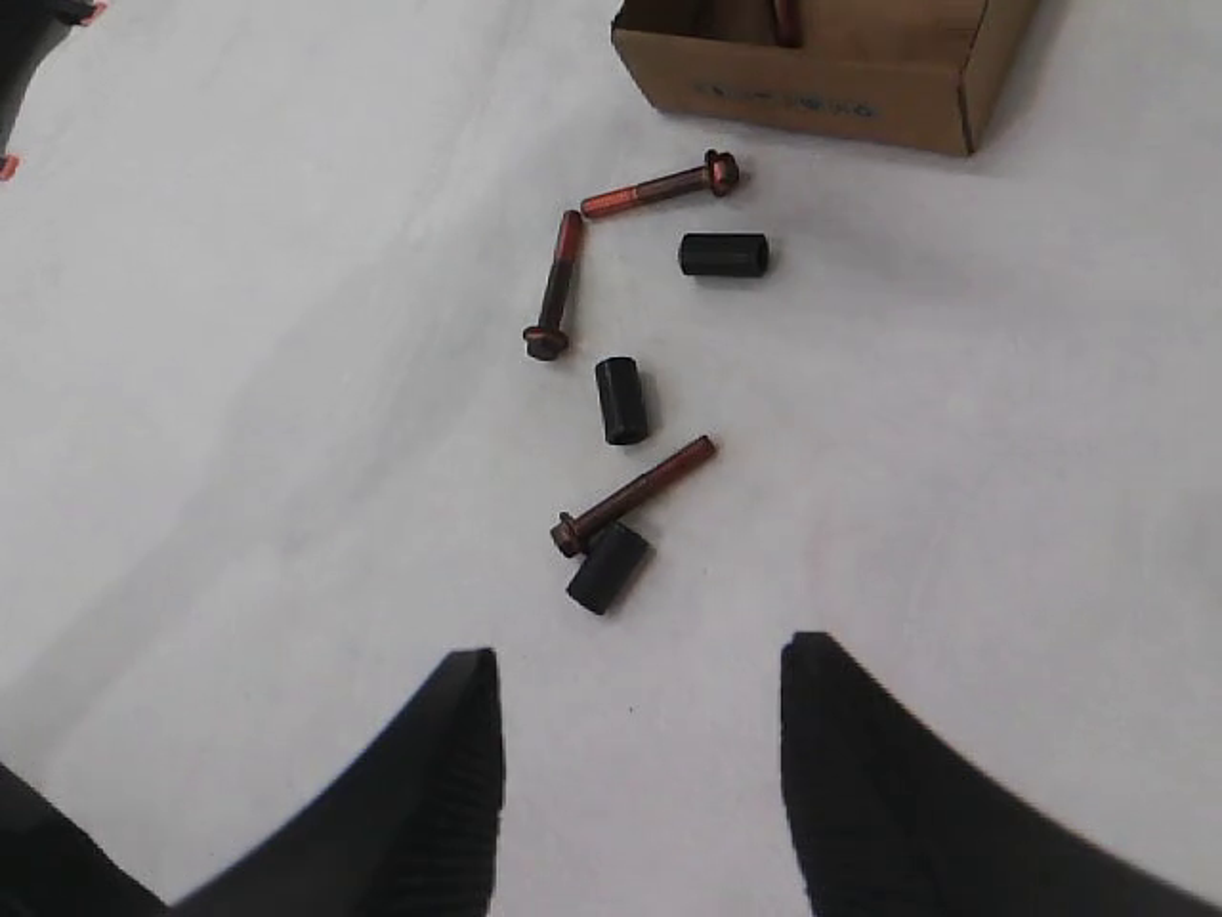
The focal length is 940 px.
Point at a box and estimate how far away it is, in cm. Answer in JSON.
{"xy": [892, 71], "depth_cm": 31.5}
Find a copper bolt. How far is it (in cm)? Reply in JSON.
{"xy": [545, 339], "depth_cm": 38.2}
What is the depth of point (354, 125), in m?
0.48
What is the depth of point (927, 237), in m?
0.34
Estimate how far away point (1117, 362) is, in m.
0.30
